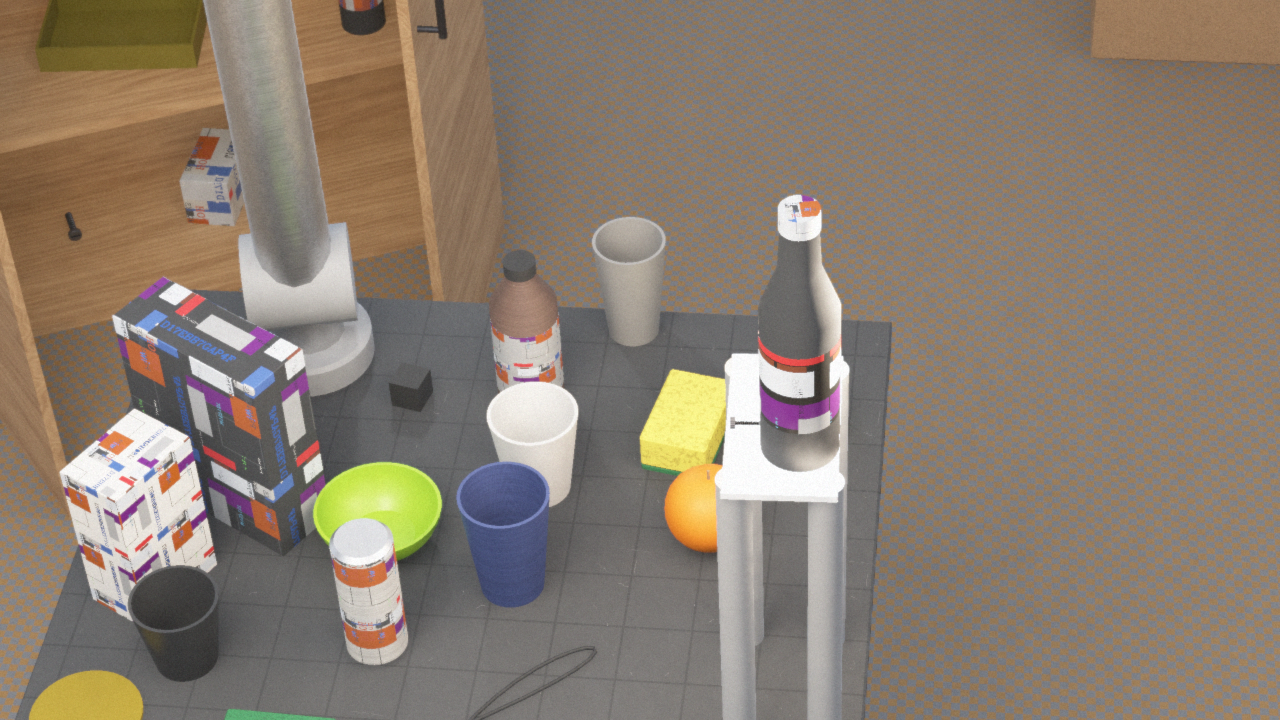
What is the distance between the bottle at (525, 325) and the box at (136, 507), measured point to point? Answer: About 0.40 m
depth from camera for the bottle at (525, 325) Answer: About 2.47 m
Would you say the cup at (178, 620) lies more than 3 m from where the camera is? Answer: No
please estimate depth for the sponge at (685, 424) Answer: About 2.47 m
